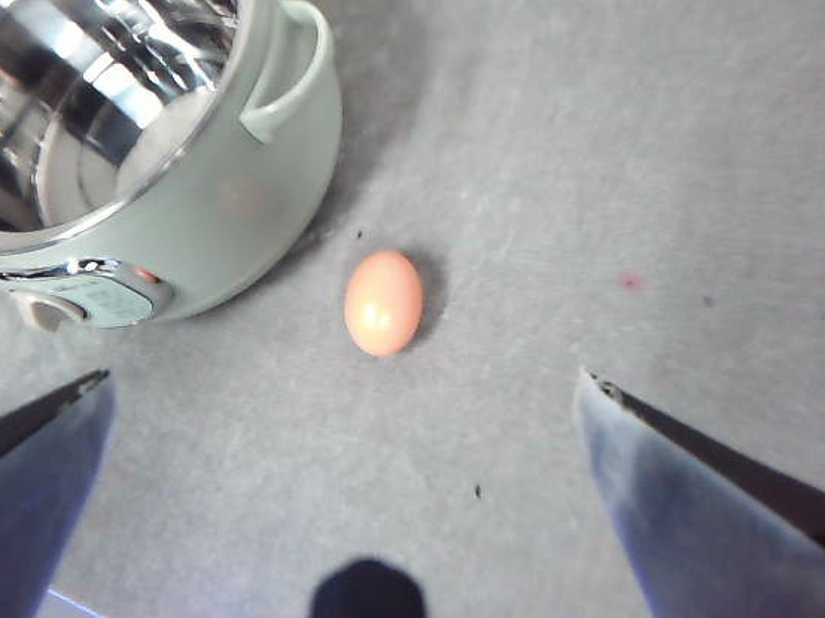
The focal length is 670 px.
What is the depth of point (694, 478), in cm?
9.6
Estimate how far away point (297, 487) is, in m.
0.37
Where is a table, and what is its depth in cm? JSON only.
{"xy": [587, 127], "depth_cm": 39.4}
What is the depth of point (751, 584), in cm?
8.5
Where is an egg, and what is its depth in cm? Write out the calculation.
Location: (386, 303)
Endpoints: (384, 250), (384, 355)
Size in the image = 355 − 250 = 105 px
Real size ≈ 5.7 cm
Distance from the camera = focal length × real size ÷ size in the image = 670 × 5.7 ÷ 105 = 36.4 cm
